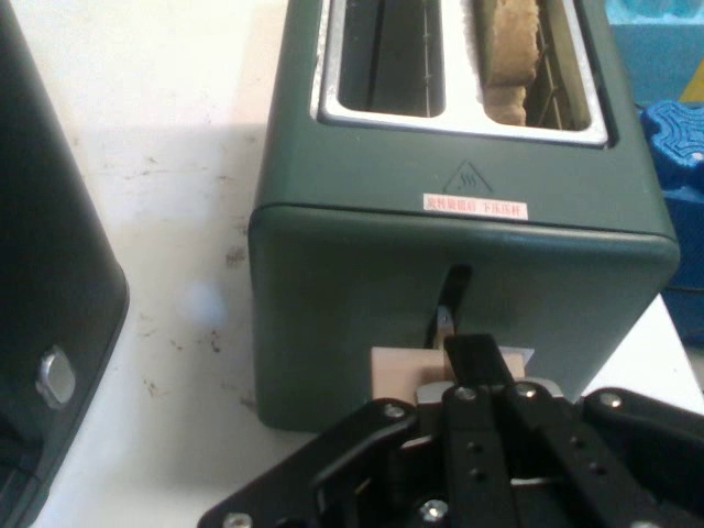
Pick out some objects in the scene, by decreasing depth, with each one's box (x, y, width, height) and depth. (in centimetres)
1. blue plastic crate: [606, 0, 98, 106], 103.3 cm
2. bread slice: [484, 86, 42, 41], 21.5 cm
3. bread slice: [474, 0, 65, 87], 20.3 cm
4. green toaster: [249, 0, 430, 430], 19.0 cm

